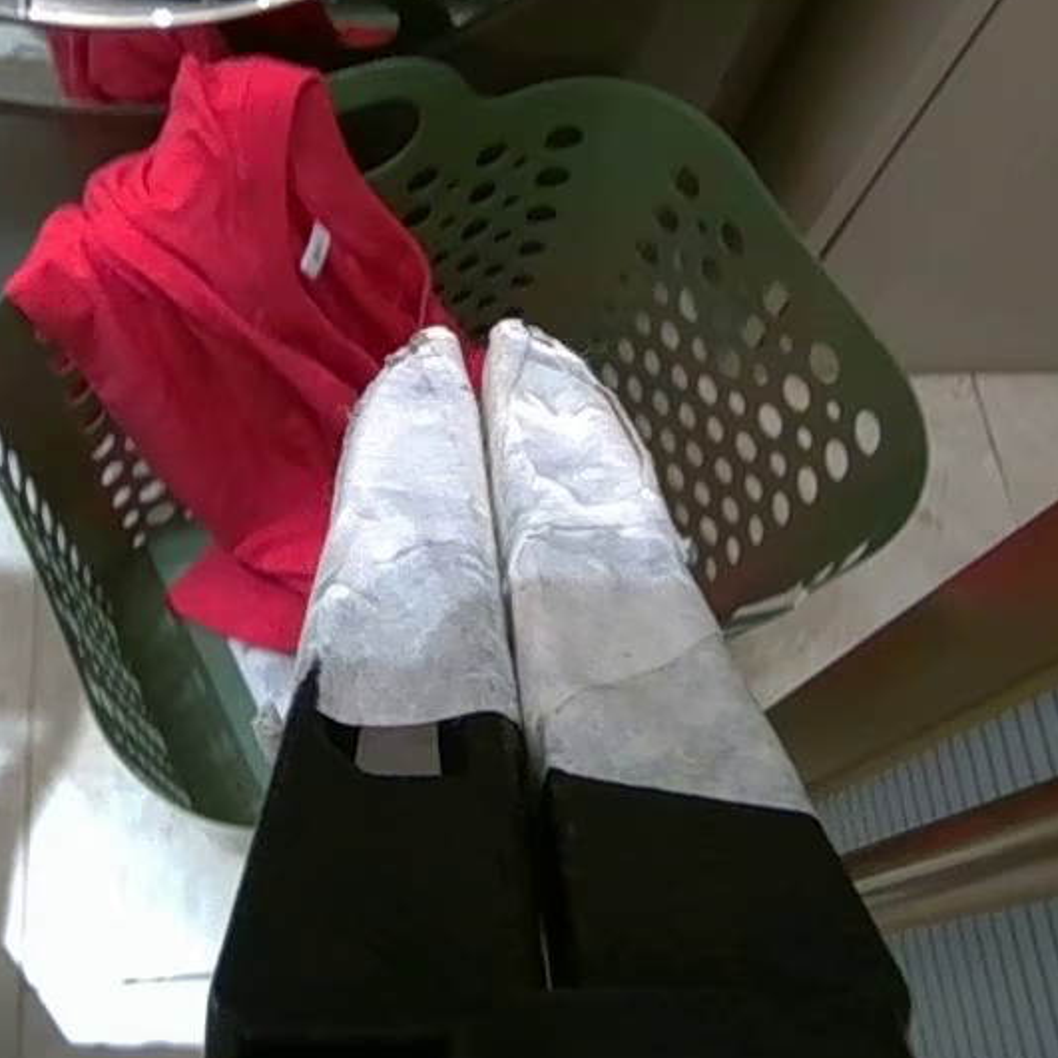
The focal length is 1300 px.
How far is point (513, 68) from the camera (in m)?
0.633
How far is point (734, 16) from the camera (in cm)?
64.0
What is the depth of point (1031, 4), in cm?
61.1
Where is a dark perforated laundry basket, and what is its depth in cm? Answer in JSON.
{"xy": [580, 202], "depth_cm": 71.4}
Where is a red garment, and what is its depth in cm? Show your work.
Position in the image: (228, 351)
Endpoints: (117, 419), (422, 256)
Size in pixels = sqrt((422 - 117)^2 + (419 - 256)^2) = 346 px
Physical size ≈ 17.7 cm
Depth = focal length * physical size / size in pixels = 1300 * 17.7 / 346 = 66.5 cm
